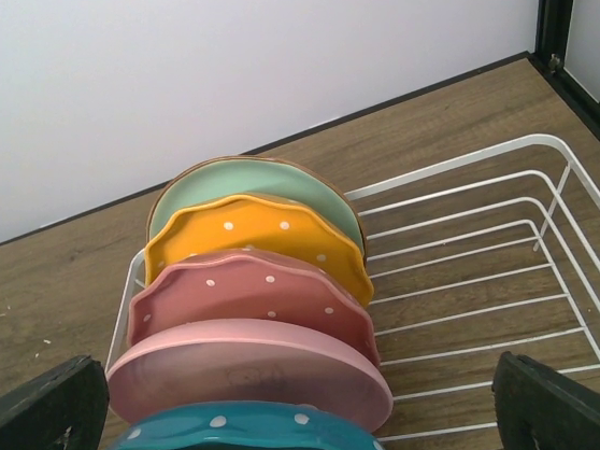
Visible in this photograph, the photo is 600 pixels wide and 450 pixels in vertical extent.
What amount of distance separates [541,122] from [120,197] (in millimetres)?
654

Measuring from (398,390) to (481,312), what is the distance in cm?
10.4

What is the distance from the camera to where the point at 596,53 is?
52.1 cm

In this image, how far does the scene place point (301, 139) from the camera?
0.632 m

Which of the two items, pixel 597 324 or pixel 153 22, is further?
pixel 153 22

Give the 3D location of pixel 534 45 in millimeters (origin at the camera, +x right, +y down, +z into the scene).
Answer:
(337, -257, 603)

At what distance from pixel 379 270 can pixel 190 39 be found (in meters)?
0.381

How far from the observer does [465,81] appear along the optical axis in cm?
58.4

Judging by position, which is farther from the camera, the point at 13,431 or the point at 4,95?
the point at 4,95

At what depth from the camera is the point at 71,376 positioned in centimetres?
8.1

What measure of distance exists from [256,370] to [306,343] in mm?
82

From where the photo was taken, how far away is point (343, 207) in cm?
34.2

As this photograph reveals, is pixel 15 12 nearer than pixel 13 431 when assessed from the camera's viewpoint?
No

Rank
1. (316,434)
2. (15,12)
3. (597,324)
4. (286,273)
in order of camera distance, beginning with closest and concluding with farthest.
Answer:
1. (316,434)
2. (286,273)
3. (597,324)
4. (15,12)

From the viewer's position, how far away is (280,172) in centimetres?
33.1

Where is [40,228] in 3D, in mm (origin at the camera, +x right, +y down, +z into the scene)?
(-484, 7, 768)

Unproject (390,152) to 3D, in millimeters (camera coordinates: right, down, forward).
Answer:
(119, -95, 552)

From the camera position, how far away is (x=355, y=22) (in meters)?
0.552

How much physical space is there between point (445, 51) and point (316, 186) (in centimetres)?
39.0

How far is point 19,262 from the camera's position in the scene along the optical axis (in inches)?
27.81

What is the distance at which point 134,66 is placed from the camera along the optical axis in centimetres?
56.3

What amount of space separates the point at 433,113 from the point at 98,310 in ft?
1.733

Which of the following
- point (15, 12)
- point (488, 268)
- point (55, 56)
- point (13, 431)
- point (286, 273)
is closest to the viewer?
point (13, 431)
